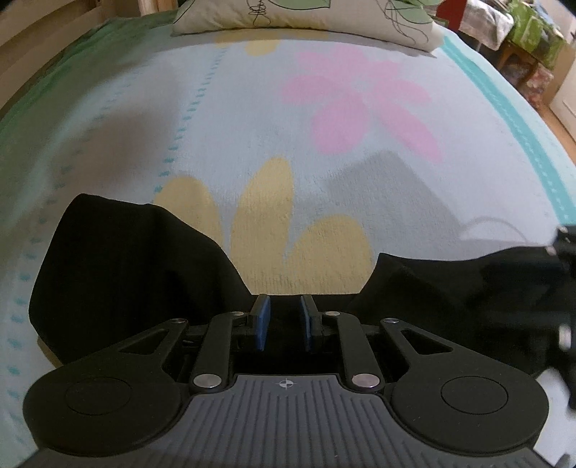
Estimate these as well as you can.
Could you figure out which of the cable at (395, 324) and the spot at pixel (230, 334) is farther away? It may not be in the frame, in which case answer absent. absent
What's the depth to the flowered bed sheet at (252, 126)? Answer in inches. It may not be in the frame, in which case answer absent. ~12.1 inches
